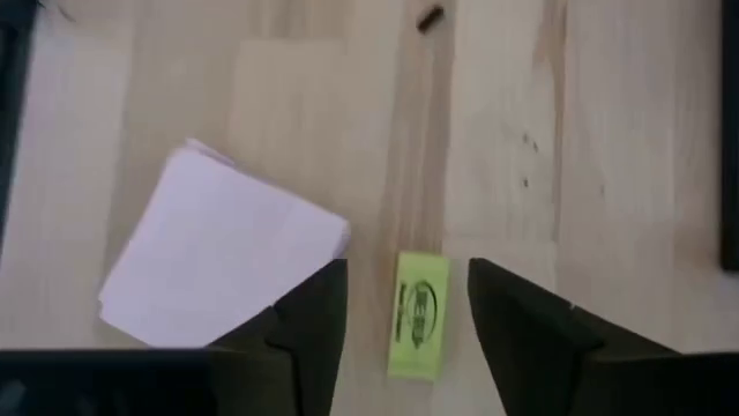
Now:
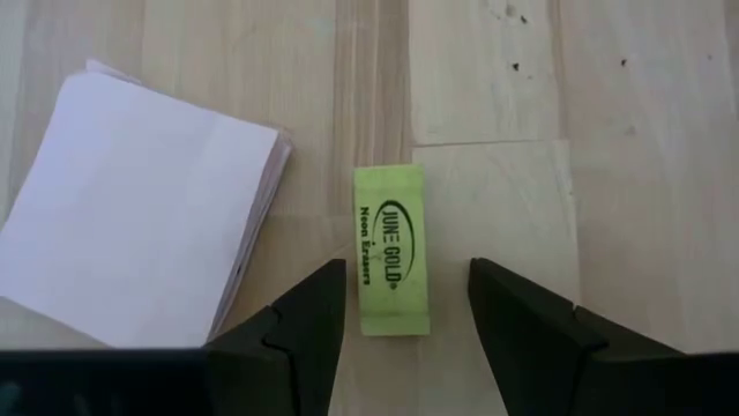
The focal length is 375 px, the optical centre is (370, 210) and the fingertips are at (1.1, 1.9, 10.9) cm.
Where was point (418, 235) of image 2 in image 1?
[440, 310]
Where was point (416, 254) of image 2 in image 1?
[436, 325]
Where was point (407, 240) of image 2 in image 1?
[431, 314]
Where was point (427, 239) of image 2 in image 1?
[446, 313]
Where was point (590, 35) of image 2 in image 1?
[579, 167]
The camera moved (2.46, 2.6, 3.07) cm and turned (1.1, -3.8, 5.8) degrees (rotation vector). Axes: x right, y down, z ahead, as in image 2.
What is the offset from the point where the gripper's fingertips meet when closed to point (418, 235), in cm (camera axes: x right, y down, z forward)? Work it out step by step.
Same point in image 1: (440, 310)
Lens distortion: small
Corrected for the turn = (440, 310) rotated by (-1.1, 3.8, -5.8) degrees = (477, 310)
Parallax in y = 310 − 235 = 75 px
Pixels from centre = 310 − 210 = 100 px
Depth = (focal length × move down − pixels from centre × move ahead) ÷ parallax = (375 × 2.6 − 100 × 3.07) ÷ 75 = (975 − 307) ÷ 75 = 668 ÷ 75 = 8.9 cm
Right of the camera = (x − centre x) × depth ÷ focal length = (418 − 370) × 8.9 ÷ 375 = 1.1 cm
Down from the camera = (y − centre y) × depth ÷ focal length = (235 − 210) × 8.9 ÷ 375 = 0.6 cm
From the fingertips = (right, down, depth) − fingertips = (1.1, 0.6, 8.9) − (1.1, 1.9, 10.9) = (0.0, -1.3, -2.0) cm
Between the fingers? no
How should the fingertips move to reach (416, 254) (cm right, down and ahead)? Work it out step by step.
Same point in image 1: (436, 325)
Lens distortion: small
Corrected for the turn = (436, 325) rotated by (-1.1, 3.8, -5.8) degrees = (474, 326)
Parallax in y = 326 − 254 = 72 px
Pixels from centre = 326 − 210 = 116 px
Depth = (focal length × move down − pixels from centre × move ahead) ÷ parallax = (375 × 2.6 − 116 × 3.07) ÷ 72 = (975 − 356.12) ÷ 72 = 618.88 ÷ 72 = 8.6 cm
Right of the camera = (x − centre x) × depth ÷ focal length = (416 − 370) × 8.6 ÷ 375 = 1.1 cm
Down from the camera = (y − centre y) × depth ÷ focal length = (254 − 210) × 8.6 ÷ 375 = 1.0 cm
From the fingertips = (right, down, depth) − fingertips = (1.1, 1.0, 8.6) − (1.1, 1.9, 10.9) = (0.0, -0.9, -2.3) cm
Between the fingers? maybe
